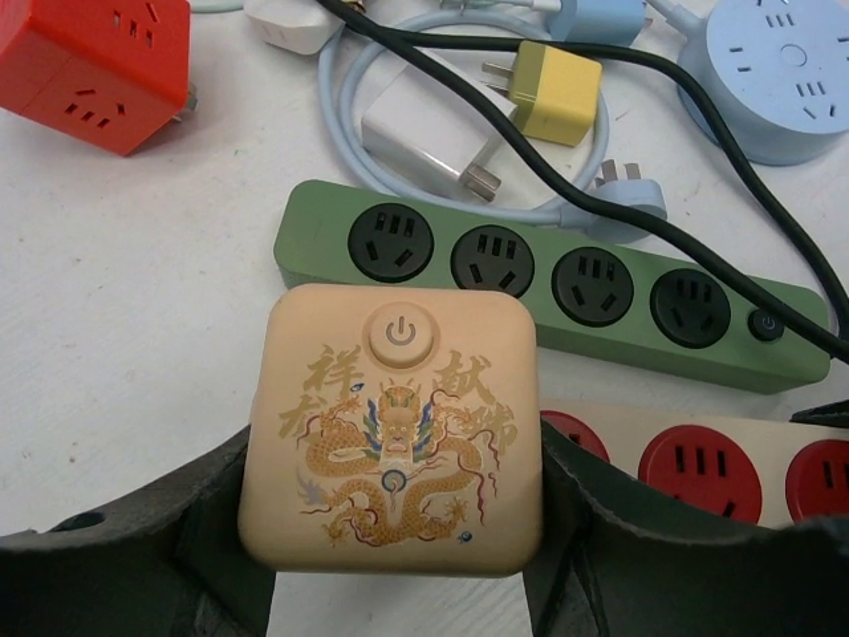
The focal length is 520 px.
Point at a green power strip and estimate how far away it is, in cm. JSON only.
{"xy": [602, 301], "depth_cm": 22.1}
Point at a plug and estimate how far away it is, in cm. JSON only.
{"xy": [422, 132], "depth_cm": 24.0}
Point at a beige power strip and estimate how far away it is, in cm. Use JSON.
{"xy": [759, 471], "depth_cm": 15.7}
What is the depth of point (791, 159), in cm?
28.1
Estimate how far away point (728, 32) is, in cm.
27.3
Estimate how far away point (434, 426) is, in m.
0.096
